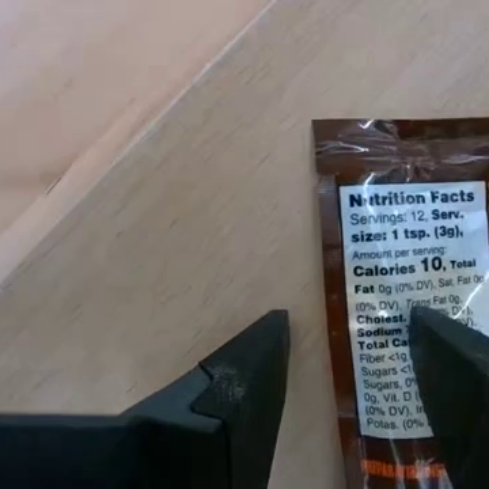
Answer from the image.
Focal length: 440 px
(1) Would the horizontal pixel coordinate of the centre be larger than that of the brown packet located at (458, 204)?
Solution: no
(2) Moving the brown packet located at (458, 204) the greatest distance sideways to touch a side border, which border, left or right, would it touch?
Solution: left
